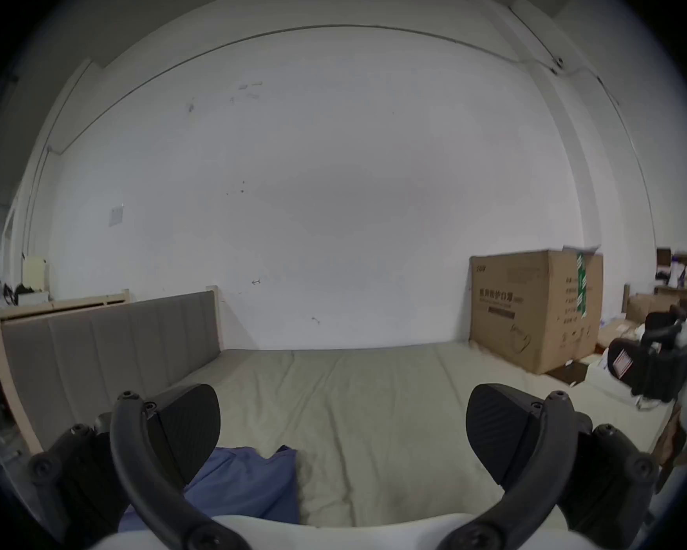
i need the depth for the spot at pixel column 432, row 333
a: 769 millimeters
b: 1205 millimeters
b
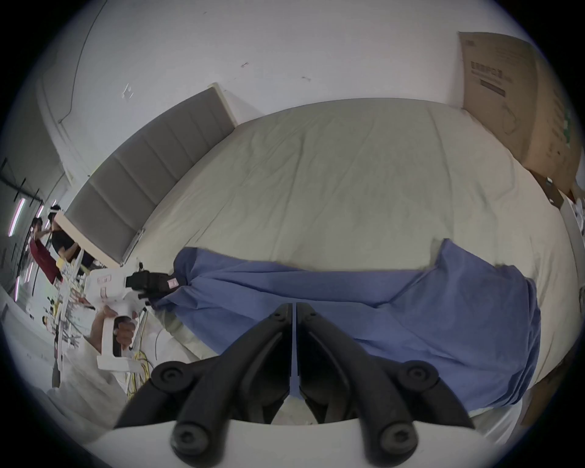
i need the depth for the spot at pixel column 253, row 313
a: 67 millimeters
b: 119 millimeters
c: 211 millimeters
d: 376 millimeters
c
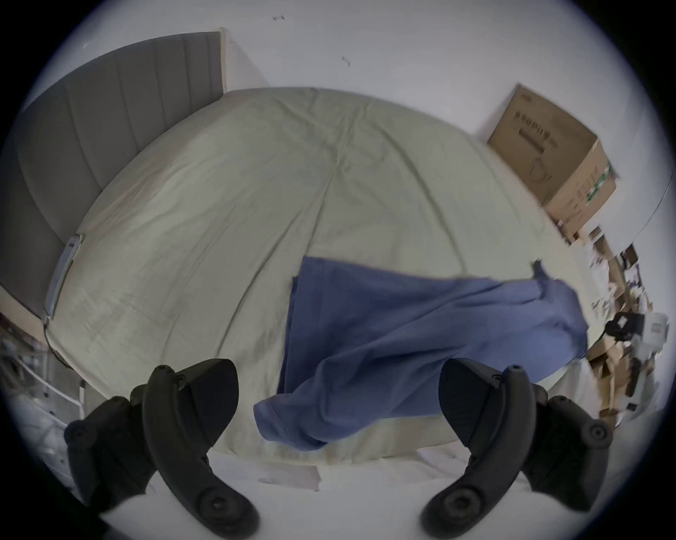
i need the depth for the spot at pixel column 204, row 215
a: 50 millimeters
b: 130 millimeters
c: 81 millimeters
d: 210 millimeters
d
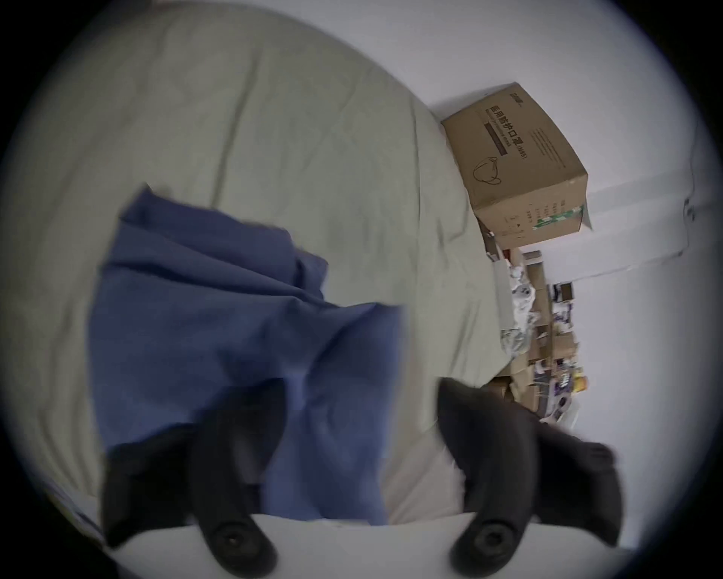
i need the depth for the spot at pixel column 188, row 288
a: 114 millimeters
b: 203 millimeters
a
